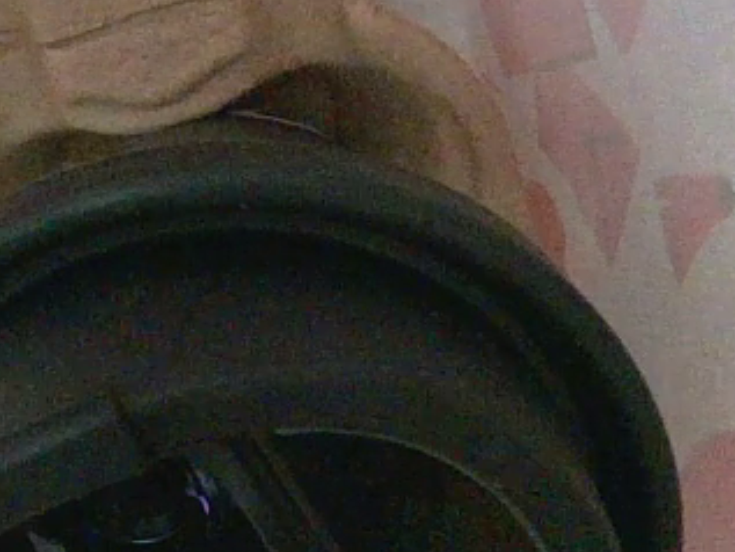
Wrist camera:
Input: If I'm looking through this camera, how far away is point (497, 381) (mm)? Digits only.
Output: 78
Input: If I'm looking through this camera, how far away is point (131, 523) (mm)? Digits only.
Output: 76
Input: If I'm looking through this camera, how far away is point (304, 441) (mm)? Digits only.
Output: 75
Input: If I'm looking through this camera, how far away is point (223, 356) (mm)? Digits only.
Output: 69
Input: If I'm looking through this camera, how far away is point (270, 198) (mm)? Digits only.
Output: 79
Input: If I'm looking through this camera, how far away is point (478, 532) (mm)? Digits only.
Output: 79
